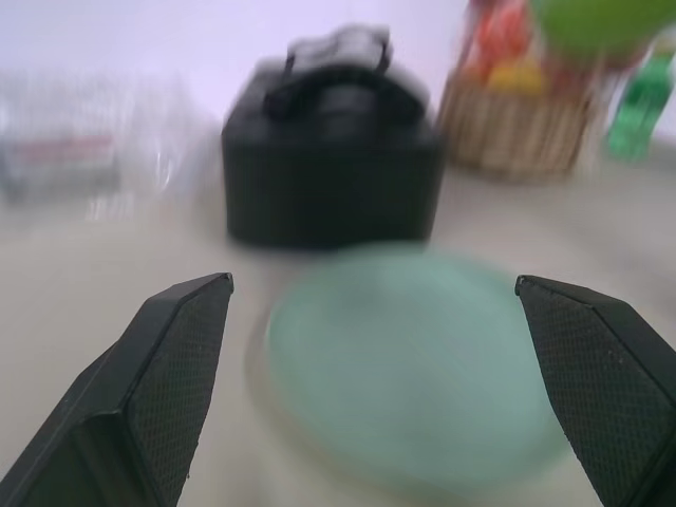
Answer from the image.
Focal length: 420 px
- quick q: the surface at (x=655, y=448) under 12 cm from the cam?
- Yes.
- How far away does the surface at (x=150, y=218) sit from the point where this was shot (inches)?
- 16 in.
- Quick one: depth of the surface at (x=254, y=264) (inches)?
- 14 in.
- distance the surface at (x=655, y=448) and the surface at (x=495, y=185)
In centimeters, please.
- 49 cm.
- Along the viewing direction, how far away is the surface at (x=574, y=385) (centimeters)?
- 8 cm.
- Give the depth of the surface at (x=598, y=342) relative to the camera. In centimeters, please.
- 7 cm.
